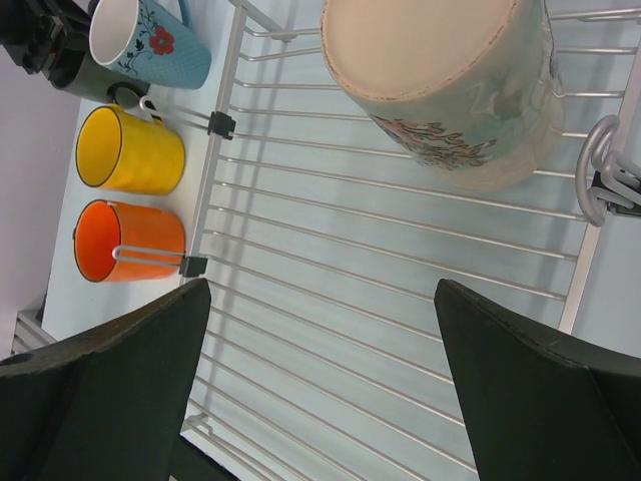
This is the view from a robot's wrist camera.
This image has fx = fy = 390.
Keeping the gripper fixed, which way in the image must the cup be moved to line up with it: left or right?
Right
If someone slid the cup over to the rack @ (328,235), would it travel up or down in the frame?
Down
In the picture, would the cup be moved right or left to get to the rack @ (328,235)?
Right
After a forward step of 70 centimeters, would the gripper's fingertips sit short of the cup? Reply YES or NO.
NO
